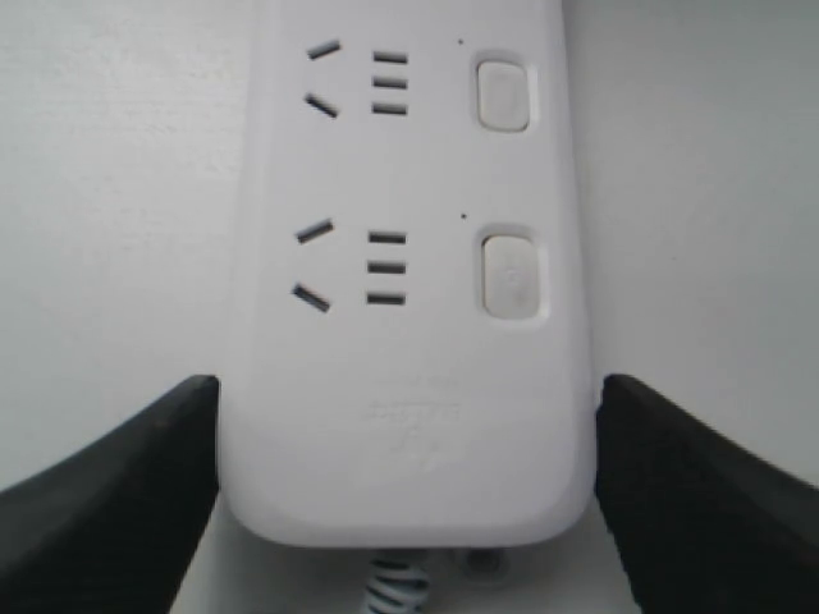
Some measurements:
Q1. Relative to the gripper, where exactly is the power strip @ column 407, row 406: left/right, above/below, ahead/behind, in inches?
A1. The move is 0.1 inches to the left, 0.5 inches up and 0.2 inches back.

